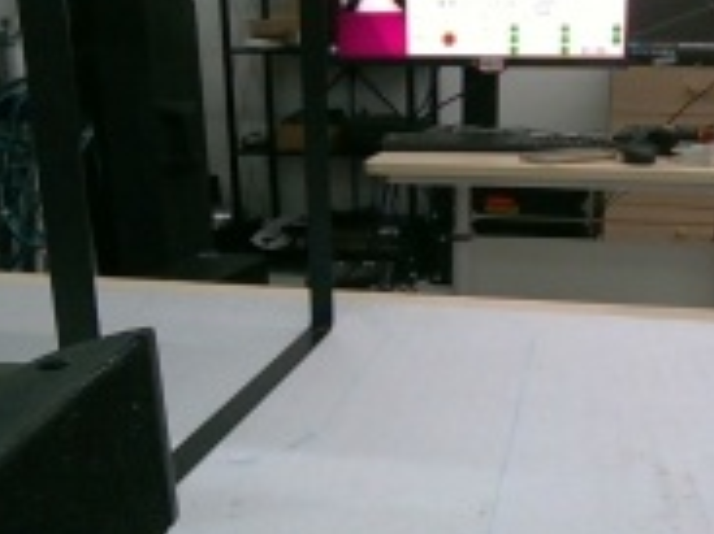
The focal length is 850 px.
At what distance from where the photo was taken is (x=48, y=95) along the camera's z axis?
227mm

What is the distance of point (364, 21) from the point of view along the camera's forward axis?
5.673 feet

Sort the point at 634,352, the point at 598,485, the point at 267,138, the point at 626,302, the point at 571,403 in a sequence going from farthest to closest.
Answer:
the point at 267,138, the point at 626,302, the point at 634,352, the point at 571,403, the point at 598,485

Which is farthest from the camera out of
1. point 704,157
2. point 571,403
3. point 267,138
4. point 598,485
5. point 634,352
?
point 267,138

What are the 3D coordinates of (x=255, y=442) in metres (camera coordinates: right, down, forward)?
(-0.035, 0.064, 0.314)

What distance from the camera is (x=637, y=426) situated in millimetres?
310

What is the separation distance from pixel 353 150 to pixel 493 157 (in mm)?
1765

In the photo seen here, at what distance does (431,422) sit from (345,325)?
0.432ft

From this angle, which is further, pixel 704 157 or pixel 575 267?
pixel 575 267

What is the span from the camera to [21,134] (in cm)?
243.6

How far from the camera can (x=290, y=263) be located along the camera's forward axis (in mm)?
3260

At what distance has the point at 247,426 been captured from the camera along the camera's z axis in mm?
327

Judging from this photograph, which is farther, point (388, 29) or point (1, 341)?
point (388, 29)

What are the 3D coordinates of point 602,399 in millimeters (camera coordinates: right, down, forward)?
(101, 55, 336)

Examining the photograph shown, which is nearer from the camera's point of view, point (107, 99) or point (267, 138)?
point (107, 99)

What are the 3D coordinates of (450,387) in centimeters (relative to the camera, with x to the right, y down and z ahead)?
(4.1, 5.1, 35.7)

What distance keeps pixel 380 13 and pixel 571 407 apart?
1.50 metres

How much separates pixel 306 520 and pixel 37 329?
0.807 ft

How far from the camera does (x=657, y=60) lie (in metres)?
1.63

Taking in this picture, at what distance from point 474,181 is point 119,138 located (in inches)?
58.77

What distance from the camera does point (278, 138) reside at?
332.5 cm

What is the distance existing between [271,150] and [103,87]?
34.32 inches

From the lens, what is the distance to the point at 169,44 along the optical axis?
257.3 centimetres
